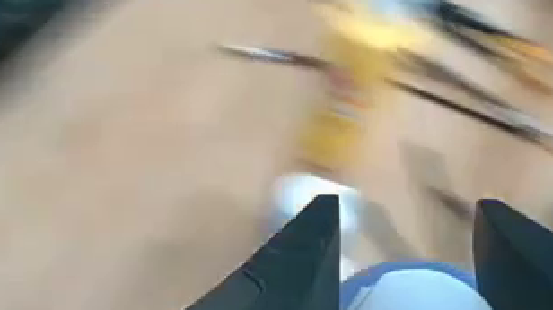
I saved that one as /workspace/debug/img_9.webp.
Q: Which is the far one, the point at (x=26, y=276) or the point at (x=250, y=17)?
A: The point at (x=250, y=17).
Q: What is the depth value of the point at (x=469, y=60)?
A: About 492 millimeters.
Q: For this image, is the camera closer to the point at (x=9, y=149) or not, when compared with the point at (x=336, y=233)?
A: Nope.
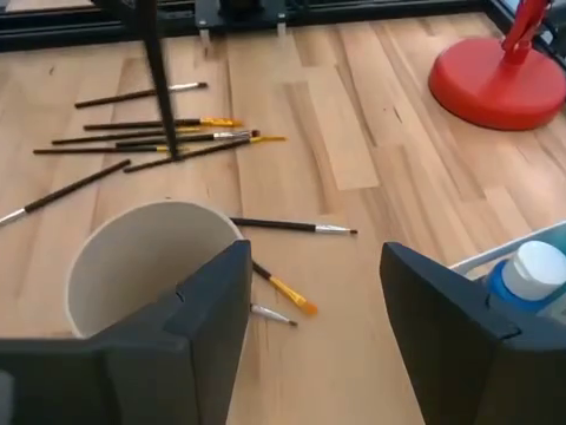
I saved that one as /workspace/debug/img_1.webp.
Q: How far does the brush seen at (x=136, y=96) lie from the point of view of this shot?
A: About 453 millimeters.
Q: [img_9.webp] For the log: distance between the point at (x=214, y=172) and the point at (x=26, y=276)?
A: About 125 millimeters.
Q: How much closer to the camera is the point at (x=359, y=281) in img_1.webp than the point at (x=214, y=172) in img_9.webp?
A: 95 millimeters.
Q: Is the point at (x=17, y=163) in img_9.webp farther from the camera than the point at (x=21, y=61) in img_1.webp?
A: Nope.
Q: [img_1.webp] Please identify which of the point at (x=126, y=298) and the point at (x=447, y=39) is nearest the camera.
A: The point at (x=126, y=298).
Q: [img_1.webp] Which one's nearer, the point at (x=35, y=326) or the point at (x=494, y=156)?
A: The point at (x=35, y=326).
